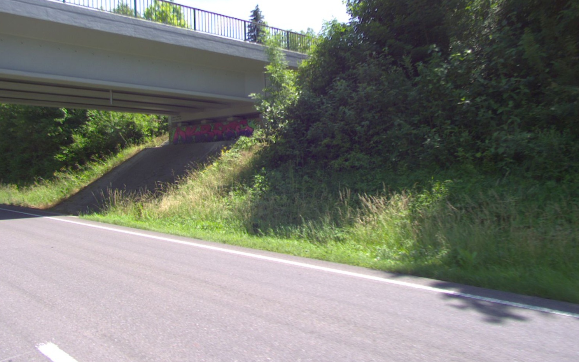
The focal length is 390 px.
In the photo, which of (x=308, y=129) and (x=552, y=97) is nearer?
(x=552, y=97)

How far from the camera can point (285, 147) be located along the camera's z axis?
1302 cm

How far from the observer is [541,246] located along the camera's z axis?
618 cm

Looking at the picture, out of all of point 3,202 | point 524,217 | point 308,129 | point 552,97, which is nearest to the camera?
point 524,217

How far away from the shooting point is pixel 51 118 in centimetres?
2672

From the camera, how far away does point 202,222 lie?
10.8 m

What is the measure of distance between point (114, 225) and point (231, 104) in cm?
1103

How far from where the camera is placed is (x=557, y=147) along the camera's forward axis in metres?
8.94

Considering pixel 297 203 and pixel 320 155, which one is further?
pixel 320 155

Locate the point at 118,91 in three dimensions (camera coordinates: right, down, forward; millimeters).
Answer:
(-7081, -3596, 15350)

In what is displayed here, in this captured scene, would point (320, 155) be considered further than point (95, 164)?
No

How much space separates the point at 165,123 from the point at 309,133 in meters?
18.3

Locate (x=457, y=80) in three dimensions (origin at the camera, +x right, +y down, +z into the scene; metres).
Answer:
(4.46, -2.62, 10.70)

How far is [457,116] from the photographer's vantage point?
35.2 ft

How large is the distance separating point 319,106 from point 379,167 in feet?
8.40

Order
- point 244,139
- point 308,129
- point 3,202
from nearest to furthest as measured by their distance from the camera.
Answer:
point 308,129, point 244,139, point 3,202

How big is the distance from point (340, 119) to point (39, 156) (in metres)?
25.4

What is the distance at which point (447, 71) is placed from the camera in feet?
35.2

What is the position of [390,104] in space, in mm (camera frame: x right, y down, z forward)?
(3134, -2315, 12328)

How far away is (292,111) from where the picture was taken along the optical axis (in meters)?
13.5

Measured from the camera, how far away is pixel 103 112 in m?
25.7

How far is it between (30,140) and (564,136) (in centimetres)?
3251

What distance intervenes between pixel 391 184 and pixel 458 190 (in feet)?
5.85
